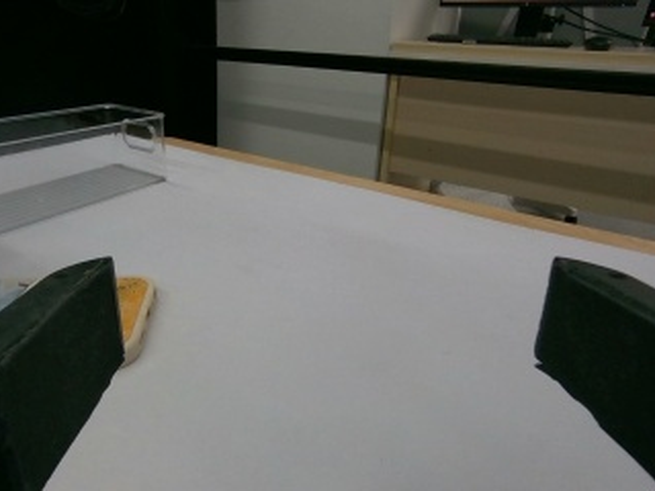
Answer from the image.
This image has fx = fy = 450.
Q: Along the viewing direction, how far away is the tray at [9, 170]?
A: It's about 0.339 m away.
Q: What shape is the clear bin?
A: Rectangular, with an open top
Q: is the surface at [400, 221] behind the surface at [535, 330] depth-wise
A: Yep
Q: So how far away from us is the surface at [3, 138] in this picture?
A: That's 0.403 m.
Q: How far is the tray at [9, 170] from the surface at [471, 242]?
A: I'd say 0.388 m.
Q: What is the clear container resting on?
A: The clear container is on the white tabletop.
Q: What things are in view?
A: In view are two dark gripper fingers, a clear plastic bin, an orange item with a cream edge, a white table with a wooden edge, a black bar, and a desk with a keyboard, mouse and monitor behind.
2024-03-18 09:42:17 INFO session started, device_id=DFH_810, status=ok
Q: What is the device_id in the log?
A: The device_id is DFH_810.
